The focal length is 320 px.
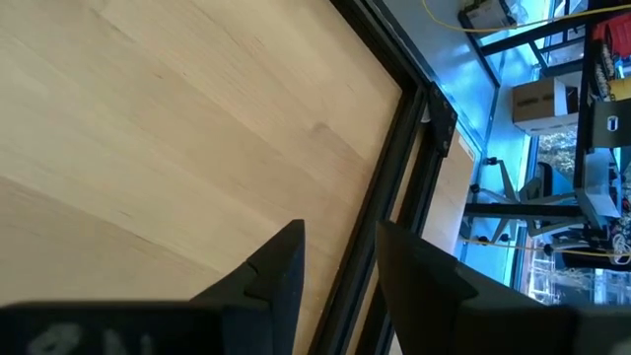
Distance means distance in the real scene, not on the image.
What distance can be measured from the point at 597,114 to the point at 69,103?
169.5cm

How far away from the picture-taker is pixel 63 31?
16.3 cm

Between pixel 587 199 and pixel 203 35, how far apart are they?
1526 millimetres

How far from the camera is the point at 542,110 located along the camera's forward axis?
8.153ft

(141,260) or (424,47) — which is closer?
(141,260)

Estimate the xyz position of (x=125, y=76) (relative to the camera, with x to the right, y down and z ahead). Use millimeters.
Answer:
(-109, -58, 181)

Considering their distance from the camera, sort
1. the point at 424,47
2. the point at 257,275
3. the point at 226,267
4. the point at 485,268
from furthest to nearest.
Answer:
the point at 485,268
the point at 424,47
the point at 226,267
the point at 257,275

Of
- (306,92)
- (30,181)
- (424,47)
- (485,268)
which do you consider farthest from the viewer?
(485,268)

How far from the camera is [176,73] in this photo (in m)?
0.199

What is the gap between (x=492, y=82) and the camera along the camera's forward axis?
97.78 inches

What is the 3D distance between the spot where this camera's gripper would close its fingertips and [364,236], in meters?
0.186

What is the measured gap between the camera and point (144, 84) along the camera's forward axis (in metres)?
0.187

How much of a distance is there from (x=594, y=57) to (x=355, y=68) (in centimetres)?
164.6

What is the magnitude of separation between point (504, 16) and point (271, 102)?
2435mm

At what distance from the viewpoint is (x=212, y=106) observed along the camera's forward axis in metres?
0.214

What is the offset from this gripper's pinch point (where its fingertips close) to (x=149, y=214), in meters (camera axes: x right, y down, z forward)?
(-0.108, 0.002, 0.077)

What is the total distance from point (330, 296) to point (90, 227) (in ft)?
0.607

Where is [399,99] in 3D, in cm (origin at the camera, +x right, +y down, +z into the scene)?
(9.3, -8.8, 35.3)

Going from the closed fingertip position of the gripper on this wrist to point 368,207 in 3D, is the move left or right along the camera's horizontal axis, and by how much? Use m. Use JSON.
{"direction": "right", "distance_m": 0.039}

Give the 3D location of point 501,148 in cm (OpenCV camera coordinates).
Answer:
(147.1, -24.1, 251.9)

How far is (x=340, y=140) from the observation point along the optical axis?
0.292 metres

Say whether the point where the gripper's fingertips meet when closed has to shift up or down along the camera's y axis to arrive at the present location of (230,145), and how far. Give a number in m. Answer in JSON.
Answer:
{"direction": "up", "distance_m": 0.042}

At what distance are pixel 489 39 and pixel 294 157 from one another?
8.912ft

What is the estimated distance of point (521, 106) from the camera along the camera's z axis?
2624 mm

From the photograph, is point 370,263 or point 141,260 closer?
point 141,260

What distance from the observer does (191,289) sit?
20.0cm

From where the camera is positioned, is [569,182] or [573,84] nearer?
[569,182]
